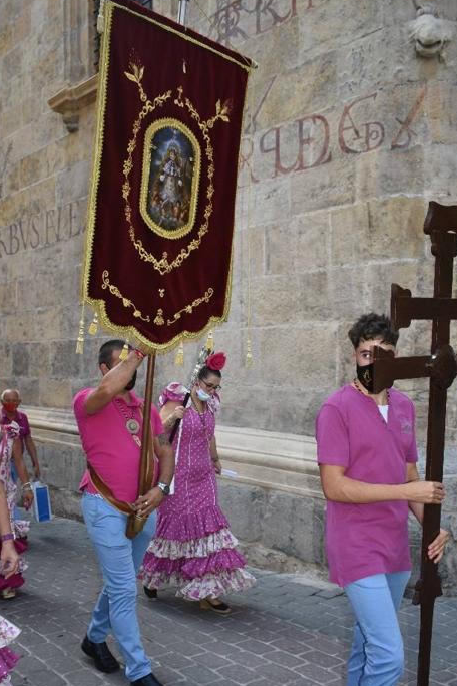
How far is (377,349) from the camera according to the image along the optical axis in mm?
2937

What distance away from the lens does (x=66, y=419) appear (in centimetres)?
964

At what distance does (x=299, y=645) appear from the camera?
4.71 metres

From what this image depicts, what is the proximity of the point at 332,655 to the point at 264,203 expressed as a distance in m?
3.98

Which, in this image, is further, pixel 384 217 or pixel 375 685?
pixel 384 217

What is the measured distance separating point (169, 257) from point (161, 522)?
2299 millimetres

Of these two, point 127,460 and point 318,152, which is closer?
point 127,460

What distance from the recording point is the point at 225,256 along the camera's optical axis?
4795mm

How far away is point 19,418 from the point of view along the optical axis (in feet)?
23.4

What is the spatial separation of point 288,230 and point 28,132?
5693mm

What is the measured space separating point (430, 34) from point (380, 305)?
6.65 ft

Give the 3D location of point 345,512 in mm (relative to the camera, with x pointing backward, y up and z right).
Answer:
(-3044, -687, 472)

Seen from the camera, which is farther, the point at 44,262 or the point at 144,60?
the point at 44,262

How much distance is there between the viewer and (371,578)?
2947mm

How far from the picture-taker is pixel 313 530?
616 cm

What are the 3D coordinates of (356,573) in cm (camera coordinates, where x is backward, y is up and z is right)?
(-294, -90, 50)

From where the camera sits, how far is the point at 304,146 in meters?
6.57

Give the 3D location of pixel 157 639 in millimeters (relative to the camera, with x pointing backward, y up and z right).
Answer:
(-4854, -1931, -460)

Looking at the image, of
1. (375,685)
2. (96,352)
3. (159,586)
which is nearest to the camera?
(375,685)

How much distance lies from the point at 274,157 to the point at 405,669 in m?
4.39

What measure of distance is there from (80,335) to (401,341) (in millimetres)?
2791

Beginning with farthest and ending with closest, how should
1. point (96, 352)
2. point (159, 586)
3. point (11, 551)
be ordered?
point (96, 352)
point (159, 586)
point (11, 551)

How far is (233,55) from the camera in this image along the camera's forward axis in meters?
4.79
